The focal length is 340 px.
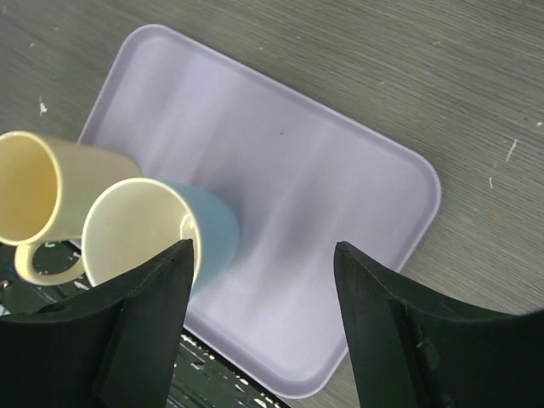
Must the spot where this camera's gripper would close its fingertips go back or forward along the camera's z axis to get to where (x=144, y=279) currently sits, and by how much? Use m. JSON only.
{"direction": "back", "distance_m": 0.051}

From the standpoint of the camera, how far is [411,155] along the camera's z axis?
0.25 meters

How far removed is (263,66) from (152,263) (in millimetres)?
225

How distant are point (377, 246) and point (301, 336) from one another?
0.10 meters

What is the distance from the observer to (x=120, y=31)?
32.3cm

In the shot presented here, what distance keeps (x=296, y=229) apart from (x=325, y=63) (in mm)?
139

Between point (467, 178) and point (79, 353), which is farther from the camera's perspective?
point (467, 178)

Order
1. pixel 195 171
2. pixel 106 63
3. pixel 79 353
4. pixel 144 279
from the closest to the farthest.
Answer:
1. pixel 79 353
2. pixel 144 279
3. pixel 195 171
4. pixel 106 63

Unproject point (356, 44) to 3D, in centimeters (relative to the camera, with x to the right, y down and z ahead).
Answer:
(7.2, -13.1, 26.6)

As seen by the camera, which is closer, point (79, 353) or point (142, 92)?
point (79, 353)

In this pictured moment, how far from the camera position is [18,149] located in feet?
0.80

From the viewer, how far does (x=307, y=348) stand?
0.28 metres

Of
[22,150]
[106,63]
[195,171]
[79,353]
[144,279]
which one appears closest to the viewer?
[79,353]

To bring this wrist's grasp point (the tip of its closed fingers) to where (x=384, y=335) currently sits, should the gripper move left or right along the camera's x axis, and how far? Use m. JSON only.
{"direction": "right", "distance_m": 0.033}

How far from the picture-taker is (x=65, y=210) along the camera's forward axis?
0.23m

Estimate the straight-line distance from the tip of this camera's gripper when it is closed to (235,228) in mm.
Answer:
124

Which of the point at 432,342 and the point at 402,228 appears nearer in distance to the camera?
the point at 432,342

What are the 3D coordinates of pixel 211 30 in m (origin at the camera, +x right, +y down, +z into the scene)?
(-0.051, -0.160, 0.298)

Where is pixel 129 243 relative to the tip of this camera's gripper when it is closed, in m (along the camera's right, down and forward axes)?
(-0.095, 0.007, 0.086)

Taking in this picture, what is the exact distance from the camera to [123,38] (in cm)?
32.2

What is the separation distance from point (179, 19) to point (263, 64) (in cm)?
9.5

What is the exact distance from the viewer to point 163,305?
0.11 metres

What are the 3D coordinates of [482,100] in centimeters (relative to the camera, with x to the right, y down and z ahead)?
(15.8, -7.9, 24.4)

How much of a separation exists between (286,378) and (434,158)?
215 millimetres

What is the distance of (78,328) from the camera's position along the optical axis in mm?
61

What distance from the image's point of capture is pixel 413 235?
252 millimetres

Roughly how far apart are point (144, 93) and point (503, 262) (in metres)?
0.33
